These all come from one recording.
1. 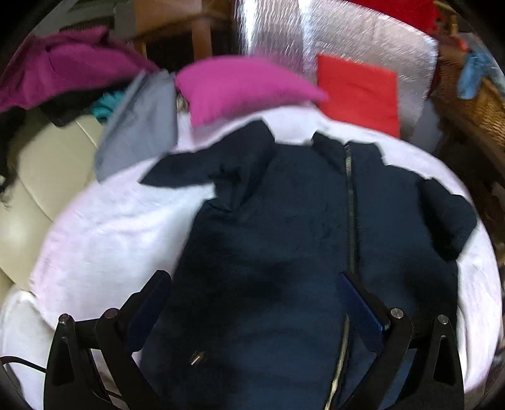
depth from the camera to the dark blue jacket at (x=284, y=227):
27 centimetres
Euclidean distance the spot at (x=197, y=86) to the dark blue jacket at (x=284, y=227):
40 centimetres
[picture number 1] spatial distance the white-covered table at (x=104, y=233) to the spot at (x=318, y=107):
79 centimetres
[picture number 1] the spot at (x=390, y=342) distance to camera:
5 centimetres
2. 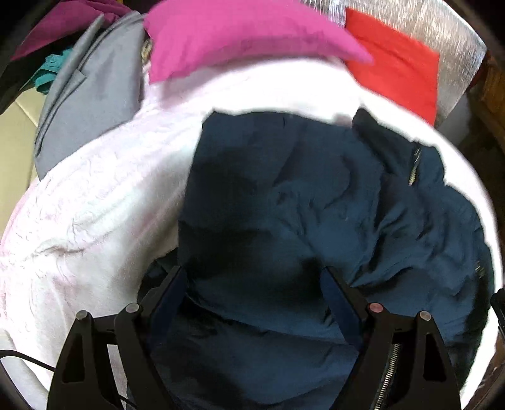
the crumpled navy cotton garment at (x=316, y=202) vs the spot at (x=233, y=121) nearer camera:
the crumpled navy cotton garment at (x=316, y=202)
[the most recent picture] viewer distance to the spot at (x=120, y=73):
22 centimetres
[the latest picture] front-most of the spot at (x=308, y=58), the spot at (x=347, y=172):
the spot at (x=347, y=172)
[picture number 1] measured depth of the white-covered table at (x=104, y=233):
29 centimetres
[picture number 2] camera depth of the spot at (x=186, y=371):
10 centimetres
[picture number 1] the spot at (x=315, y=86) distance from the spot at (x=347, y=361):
63 centimetres
